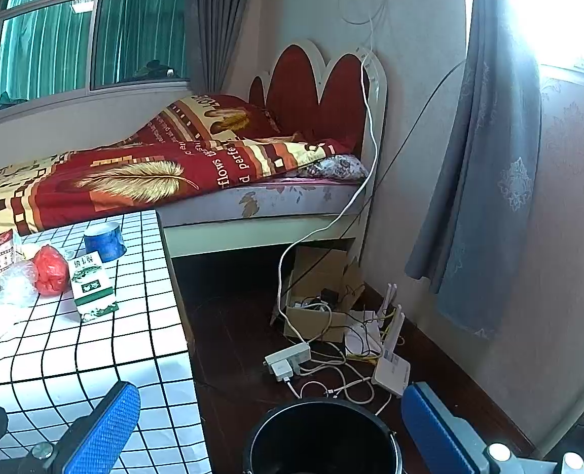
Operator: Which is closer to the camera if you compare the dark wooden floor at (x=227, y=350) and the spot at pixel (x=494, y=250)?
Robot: the spot at pixel (x=494, y=250)
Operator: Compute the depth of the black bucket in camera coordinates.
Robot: 504mm
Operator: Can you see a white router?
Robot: yes
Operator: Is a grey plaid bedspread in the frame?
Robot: no
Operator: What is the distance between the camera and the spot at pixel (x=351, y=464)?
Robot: 466mm
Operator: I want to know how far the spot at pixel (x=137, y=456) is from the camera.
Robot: 304mm
